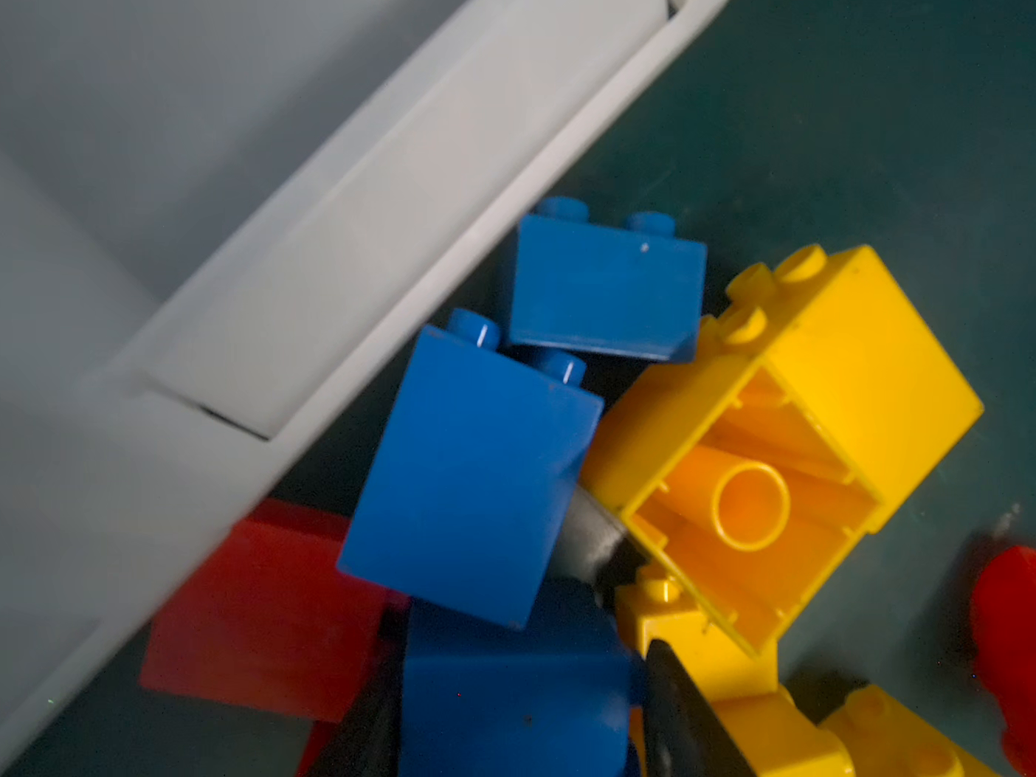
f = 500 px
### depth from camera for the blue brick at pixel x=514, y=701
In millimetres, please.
Roughly 79 millimetres from the viewpoint.

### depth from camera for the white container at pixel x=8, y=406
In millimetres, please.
Roughly 52 millimetres from the viewpoint.

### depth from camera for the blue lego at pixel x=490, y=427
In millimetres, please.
Roughly 80 millimetres from the viewpoint.

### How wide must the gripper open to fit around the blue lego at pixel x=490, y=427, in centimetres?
I'd say 3.2 centimetres.

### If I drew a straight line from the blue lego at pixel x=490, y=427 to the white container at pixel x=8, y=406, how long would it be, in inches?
About 2.2 inches apart.

